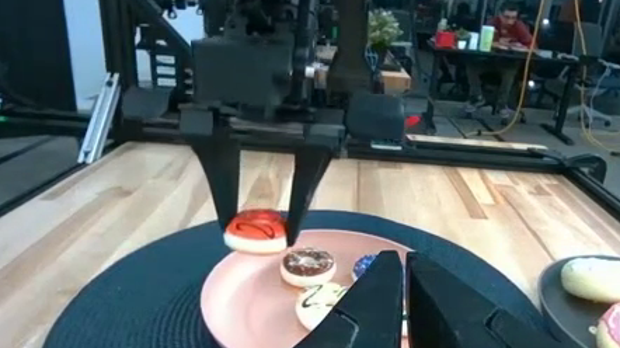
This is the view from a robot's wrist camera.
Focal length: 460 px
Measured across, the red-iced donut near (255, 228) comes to 4cm.
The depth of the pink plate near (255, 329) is 34cm.
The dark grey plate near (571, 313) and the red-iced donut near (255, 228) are 27cm apart.
